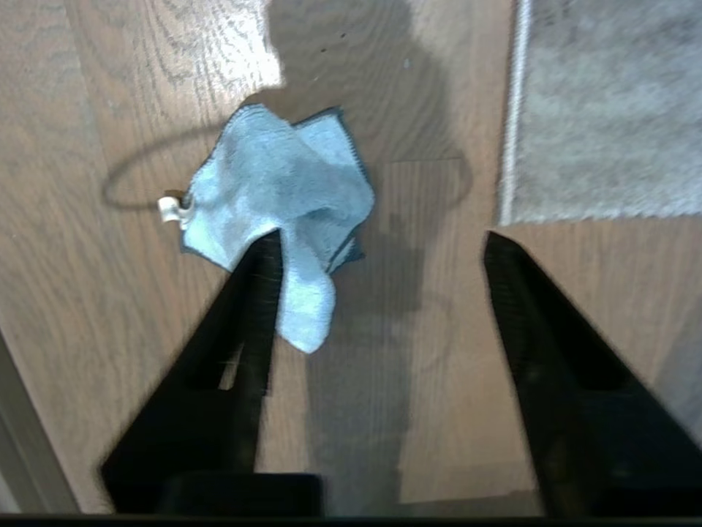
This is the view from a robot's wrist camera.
Operator: The spot at pixel column 404, row 495 and the spot at pixel column 535, row 86: which of them is farther from the lens?
Robot: The spot at pixel column 404, row 495.
Operator: Where along the depth axis is the spot at pixel column 606, row 319, counting from the camera?
Robot: 42.9 cm.
Operator: Let me know the depth of the spot at pixel column 624, row 249.
Robot: 39.8 cm.
Operator: What is the distance between the camera and the spot at pixel column 61, row 255?
Robot: 35.2 cm.
Operator: For this image, determine the depth of the spot at pixel column 82, row 266.
Robot: 35.8 cm.
Operator: How far away does the spot at pixel column 47, row 246 sit from the point where this was shot?
Robot: 34.8 cm.
